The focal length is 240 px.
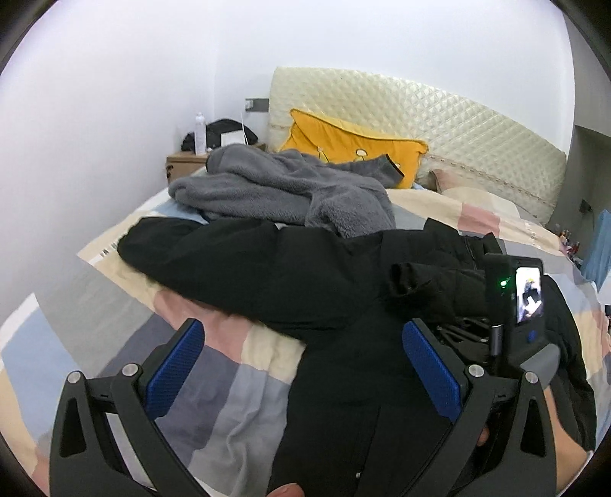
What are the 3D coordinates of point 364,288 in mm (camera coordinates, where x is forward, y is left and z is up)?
(333, -91, -53)

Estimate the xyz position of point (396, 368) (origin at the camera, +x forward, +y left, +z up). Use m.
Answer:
(0.225, -0.106, -0.130)

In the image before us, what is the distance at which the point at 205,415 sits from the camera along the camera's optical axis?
7.56 inches

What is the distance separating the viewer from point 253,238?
353 millimetres

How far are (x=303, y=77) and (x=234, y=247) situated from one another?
41.86 inches

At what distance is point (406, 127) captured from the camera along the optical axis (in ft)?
3.002

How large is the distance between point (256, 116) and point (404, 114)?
0.836 metres

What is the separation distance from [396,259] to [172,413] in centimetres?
39.5

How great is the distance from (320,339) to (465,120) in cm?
117.7

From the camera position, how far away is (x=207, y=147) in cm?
109.6

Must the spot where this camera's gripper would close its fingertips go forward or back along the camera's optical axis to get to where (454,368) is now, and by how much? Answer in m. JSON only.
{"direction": "back", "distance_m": 0.064}

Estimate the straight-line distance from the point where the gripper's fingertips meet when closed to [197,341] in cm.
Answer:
6.0

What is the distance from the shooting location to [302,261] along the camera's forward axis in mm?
332

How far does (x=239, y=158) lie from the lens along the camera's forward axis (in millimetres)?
637

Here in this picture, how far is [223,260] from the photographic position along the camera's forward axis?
31.9 centimetres

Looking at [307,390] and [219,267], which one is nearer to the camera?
[307,390]

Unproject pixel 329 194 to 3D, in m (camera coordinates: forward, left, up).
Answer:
(0.511, -0.061, 0.129)

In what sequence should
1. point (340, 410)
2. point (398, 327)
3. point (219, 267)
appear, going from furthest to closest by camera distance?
1. point (219, 267)
2. point (398, 327)
3. point (340, 410)

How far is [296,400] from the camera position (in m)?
0.195

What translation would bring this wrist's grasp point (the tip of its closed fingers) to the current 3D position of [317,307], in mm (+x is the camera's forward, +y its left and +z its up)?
(160, -20, -35)

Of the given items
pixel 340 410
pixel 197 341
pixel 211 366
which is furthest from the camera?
pixel 211 366

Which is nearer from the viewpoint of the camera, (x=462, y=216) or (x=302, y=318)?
(x=302, y=318)

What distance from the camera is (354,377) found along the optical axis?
218mm

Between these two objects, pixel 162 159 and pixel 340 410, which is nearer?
pixel 340 410

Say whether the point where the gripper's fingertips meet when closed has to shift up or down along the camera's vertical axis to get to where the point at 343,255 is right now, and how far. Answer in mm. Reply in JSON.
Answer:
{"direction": "up", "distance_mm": 29}

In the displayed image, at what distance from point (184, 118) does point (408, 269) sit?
1383 mm

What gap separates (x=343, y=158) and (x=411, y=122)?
405mm
